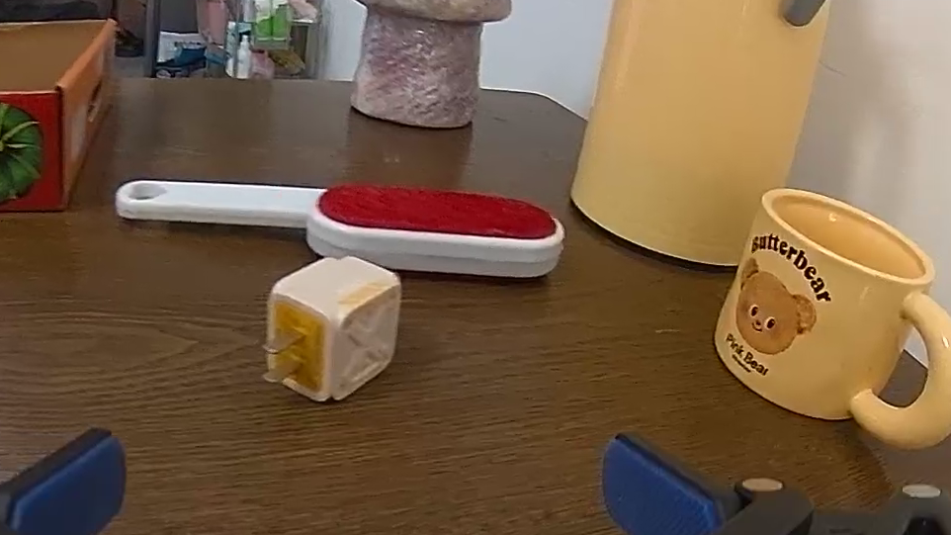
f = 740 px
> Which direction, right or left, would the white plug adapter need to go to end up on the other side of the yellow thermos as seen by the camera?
right
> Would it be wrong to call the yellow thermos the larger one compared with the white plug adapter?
no
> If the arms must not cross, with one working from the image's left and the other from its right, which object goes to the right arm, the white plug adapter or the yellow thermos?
the yellow thermos
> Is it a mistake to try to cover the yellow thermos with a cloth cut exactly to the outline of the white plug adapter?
yes
